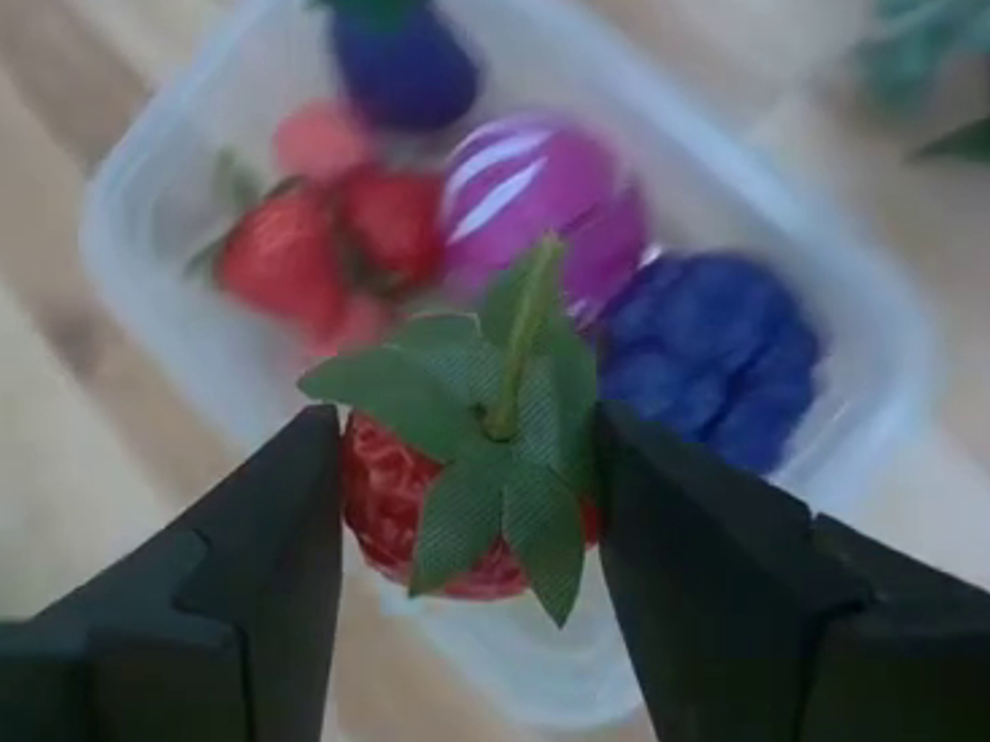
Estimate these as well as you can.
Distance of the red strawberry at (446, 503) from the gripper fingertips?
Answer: about 1.7 centimetres
